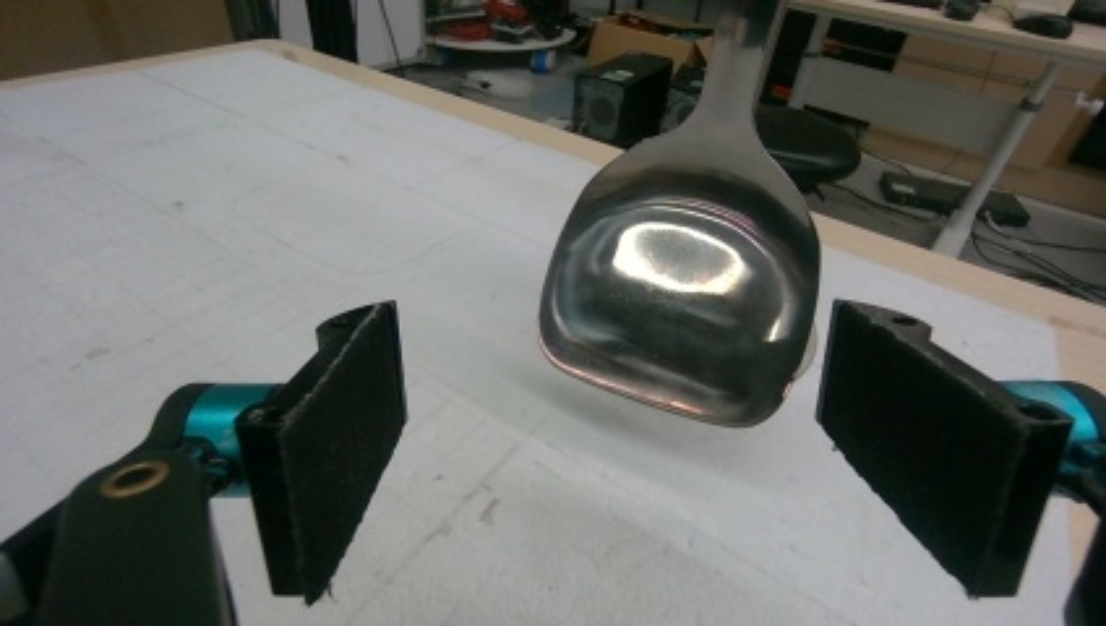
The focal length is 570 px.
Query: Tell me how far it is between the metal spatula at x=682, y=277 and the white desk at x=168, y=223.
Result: 0.327 metres
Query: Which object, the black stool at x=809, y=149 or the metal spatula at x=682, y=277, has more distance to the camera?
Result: It's the black stool.
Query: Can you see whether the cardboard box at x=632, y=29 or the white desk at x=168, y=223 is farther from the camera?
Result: The cardboard box, I'd say.
